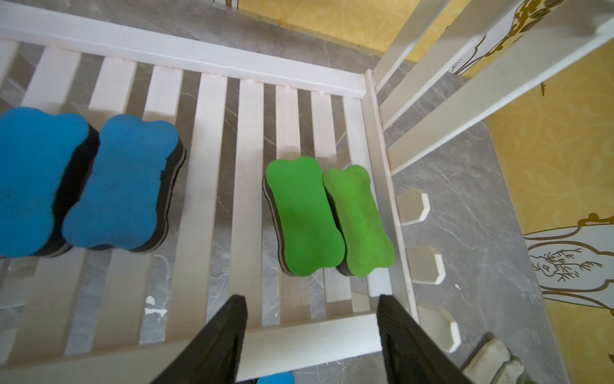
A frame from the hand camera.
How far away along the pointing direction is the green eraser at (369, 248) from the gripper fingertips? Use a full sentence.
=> In the gripper's forward direction, the gap from the tips to the green eraser at (369, 248) measures 0.046 m.
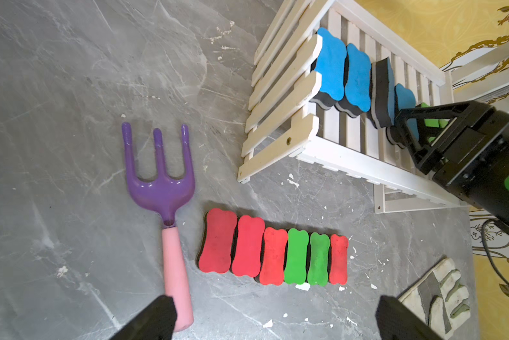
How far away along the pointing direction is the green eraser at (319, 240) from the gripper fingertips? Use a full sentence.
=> In the gripper's forward direction, the gap from the tips to the green eraser at (319, 240) measures 0.199 m.
